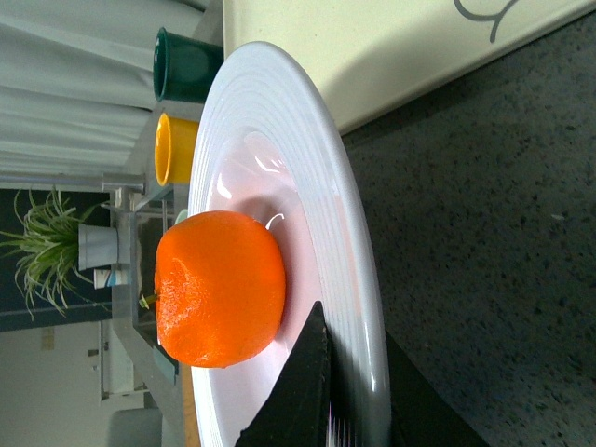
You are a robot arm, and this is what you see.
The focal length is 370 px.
width of the orange at [220, 277] in scene ... 57 mm
depth reading for the orange at [220, 277] ... 149 mm
